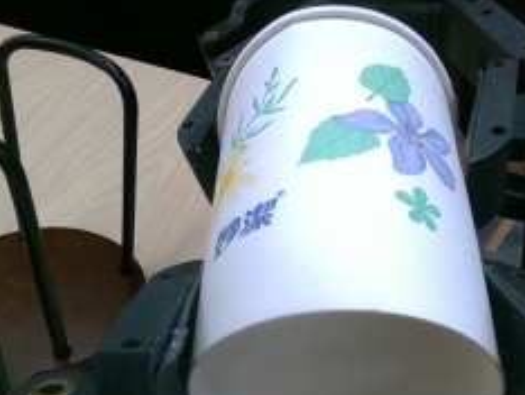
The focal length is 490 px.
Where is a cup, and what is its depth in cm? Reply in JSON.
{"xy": [344, 254], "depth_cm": 6.5}
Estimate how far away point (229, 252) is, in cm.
7.4
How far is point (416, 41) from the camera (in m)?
0.10
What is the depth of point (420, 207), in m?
0.07
